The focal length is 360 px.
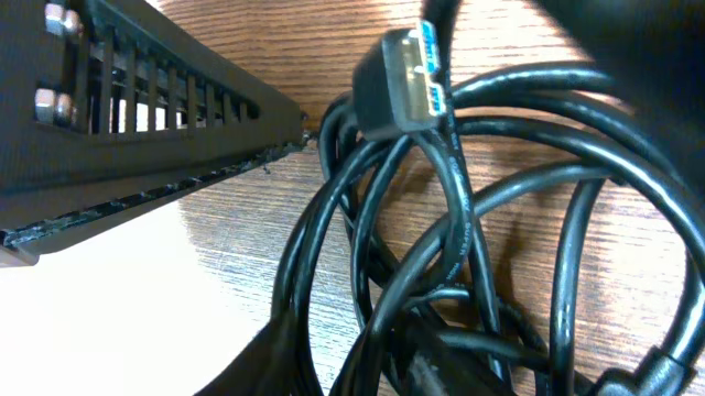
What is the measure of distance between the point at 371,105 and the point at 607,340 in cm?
9.2

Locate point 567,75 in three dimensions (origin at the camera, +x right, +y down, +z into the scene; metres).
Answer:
(0.057, -0.032, 0.092)

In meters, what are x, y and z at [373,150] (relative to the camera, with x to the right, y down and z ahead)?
(0.007, -0.013, 0.102)

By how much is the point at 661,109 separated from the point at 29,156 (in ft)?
0.469

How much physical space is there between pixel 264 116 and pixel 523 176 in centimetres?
7.4

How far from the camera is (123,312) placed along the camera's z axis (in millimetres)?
173

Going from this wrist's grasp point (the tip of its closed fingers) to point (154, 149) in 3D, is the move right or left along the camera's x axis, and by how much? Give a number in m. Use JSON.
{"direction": "left", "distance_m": 0.045}

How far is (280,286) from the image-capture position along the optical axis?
104 mm

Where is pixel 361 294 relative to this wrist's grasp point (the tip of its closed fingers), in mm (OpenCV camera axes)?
(4, -4, 18)

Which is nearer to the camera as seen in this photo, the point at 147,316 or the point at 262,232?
the point at 262,232

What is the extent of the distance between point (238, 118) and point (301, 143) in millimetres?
21

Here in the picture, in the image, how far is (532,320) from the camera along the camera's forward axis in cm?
10.5

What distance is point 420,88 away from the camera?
0.233ft

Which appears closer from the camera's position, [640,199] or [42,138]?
[42,138]

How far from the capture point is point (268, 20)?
0.135 meters

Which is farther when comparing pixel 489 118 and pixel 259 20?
pixel 259 20

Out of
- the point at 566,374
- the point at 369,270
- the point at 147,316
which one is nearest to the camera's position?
the point at 566,374

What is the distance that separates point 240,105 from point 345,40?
0.149 feet

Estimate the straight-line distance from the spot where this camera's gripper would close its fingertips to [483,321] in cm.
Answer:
3.7

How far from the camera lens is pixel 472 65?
0.355ft

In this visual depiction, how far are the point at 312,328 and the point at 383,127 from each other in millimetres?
89

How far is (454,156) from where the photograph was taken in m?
0.079

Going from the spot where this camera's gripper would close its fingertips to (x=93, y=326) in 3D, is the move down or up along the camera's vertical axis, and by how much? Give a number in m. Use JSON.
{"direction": "down", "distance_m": 0.032}

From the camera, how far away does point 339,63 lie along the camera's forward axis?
125 millimetres

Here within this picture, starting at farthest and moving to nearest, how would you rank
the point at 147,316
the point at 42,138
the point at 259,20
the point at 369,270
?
the point at 147,316 > the point at 259,20 > the point at 369,270 > the point at 42,138

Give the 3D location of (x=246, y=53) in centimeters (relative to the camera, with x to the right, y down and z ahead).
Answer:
(-4.0, -5.6, 13.9)

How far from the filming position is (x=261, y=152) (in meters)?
0.106
